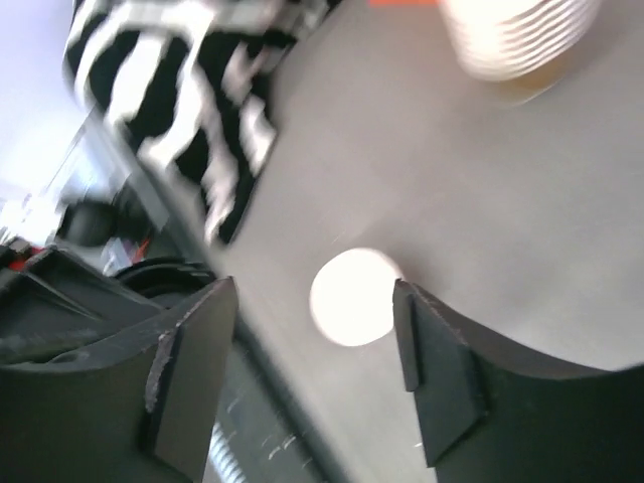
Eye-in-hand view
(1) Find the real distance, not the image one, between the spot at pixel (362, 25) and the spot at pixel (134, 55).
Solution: 301 mm.
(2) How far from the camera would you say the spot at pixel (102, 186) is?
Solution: 742 mm.
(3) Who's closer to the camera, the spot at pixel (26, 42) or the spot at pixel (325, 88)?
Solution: The spot at pixel (325, 88).
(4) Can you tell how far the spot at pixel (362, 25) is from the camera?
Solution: 531 mm.
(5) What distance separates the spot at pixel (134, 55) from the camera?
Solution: 496 mm.
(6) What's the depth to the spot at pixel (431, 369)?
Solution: 107 mm.
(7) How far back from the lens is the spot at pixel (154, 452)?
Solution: 79 mm.
